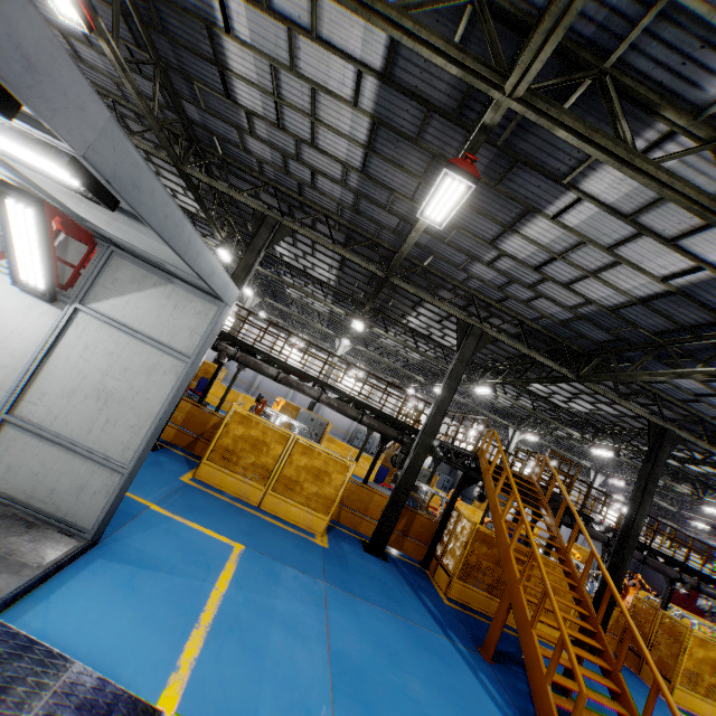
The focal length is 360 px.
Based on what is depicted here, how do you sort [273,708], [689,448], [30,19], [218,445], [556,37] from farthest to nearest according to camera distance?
[689,448] → [218,445] → [273,708] → [556,37] → [30,19]

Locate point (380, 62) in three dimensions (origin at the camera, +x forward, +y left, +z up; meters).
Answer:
(6.24, -0.40, 5.16)

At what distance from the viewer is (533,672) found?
6816 millimetres

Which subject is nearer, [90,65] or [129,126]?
[90,65]

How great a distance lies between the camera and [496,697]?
22.1 feet

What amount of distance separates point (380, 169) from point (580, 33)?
15.9ft

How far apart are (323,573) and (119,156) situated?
8.59 metres

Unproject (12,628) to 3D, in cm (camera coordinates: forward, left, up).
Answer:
(355, 343, -268)

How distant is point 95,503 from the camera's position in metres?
5.31

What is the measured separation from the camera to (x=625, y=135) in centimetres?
472

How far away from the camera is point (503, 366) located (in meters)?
18.2

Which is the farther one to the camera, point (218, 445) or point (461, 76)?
point (218, 445)

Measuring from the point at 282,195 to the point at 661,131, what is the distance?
1045cm

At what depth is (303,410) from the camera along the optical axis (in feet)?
80.2

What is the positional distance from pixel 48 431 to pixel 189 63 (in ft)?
28.6

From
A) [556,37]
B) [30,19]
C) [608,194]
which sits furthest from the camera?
[608,194]

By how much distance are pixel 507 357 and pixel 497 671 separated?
12414 mm

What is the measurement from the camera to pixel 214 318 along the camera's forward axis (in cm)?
572

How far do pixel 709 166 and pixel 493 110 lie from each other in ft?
11.5

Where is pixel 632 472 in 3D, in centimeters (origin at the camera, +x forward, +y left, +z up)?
(2861, -2195, -916)

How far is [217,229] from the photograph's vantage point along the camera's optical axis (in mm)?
16047

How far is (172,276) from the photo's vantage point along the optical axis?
18.7 ft

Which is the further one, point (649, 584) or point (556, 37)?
point (649, 584)
